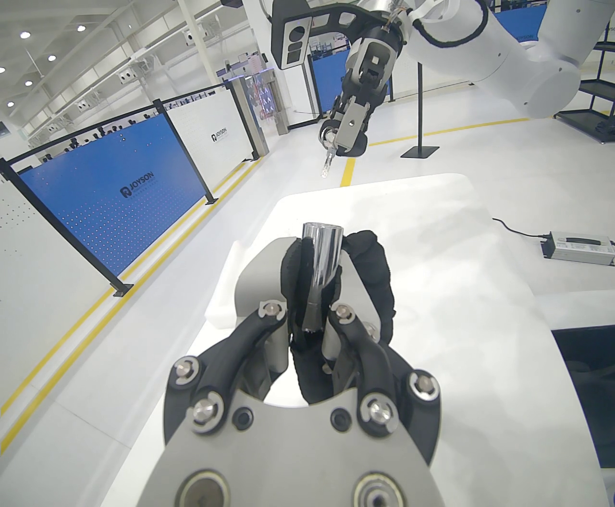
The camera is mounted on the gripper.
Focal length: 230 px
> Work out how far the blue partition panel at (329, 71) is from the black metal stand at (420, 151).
333.6 cm
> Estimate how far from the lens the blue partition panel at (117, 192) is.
191.3 cm
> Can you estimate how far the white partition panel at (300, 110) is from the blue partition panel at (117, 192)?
411.1 cm
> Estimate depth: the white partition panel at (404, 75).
404.2 cm
